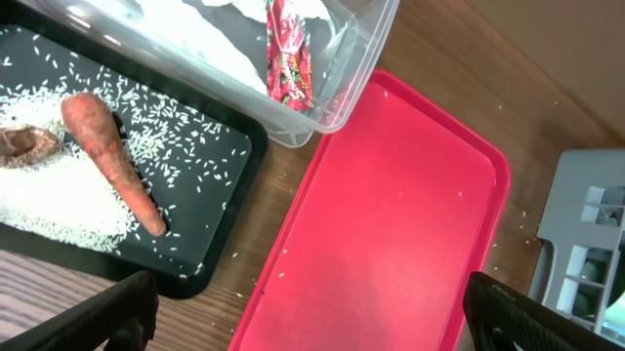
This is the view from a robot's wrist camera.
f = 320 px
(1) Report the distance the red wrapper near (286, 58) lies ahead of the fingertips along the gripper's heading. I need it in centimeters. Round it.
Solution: Roughly 30 centimeters
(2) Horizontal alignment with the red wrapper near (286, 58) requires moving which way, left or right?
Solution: Left
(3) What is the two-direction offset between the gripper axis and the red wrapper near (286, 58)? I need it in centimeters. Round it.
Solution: Left 3 centimeters; up 4 centimeters
